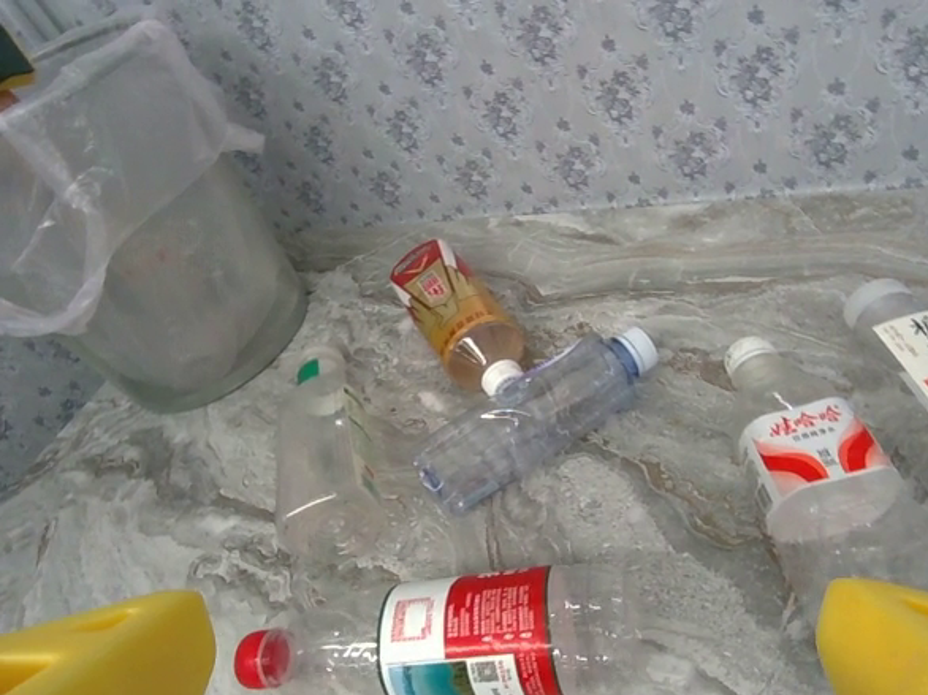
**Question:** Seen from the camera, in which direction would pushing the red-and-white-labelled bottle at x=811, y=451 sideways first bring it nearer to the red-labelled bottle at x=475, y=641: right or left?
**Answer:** left

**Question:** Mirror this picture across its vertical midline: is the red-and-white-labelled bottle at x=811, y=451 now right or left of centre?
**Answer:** left

